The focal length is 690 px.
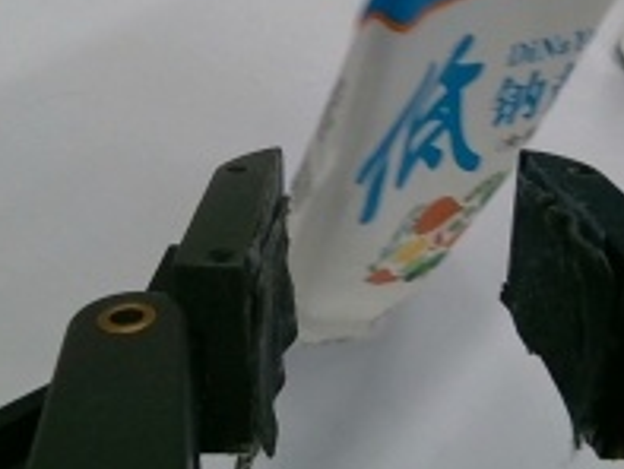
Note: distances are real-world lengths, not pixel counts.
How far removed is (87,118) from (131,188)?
0.109 feet

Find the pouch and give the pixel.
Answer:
(486,55)

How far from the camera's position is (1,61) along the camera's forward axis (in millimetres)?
249

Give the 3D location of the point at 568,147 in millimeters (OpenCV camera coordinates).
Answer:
(112, -38, 295)

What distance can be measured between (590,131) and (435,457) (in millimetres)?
172

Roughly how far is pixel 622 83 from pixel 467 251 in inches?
5.70

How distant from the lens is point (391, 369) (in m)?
0.222

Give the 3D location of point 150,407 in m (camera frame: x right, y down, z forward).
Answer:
(-0.014, 0.015, 0.062)

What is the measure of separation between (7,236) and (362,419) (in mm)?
123

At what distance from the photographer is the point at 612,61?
13.15 inches

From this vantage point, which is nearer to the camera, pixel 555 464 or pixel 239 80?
pixel 555 464

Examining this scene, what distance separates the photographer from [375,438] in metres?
0.209

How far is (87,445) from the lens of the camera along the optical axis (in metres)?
0.058

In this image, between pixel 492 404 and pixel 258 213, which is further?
pixel 492 404

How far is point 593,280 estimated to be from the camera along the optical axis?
8.1 cm

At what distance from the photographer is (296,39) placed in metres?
0.290

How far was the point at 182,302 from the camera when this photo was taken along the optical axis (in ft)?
0.255

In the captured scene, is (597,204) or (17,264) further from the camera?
(17,264)
